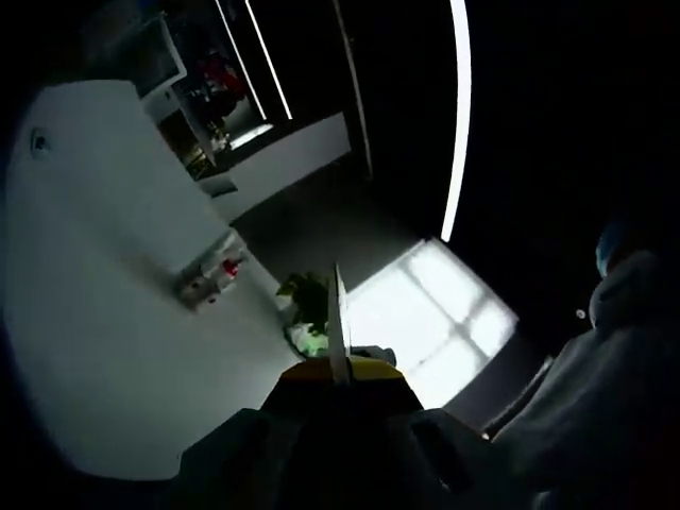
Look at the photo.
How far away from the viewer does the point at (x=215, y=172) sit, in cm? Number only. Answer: 230.9
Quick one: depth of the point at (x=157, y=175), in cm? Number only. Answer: 50.2
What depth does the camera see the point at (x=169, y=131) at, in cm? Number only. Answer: 264.5
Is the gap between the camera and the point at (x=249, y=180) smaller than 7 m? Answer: yes
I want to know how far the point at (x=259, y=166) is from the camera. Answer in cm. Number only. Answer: 265.3
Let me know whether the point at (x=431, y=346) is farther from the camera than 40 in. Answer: yes
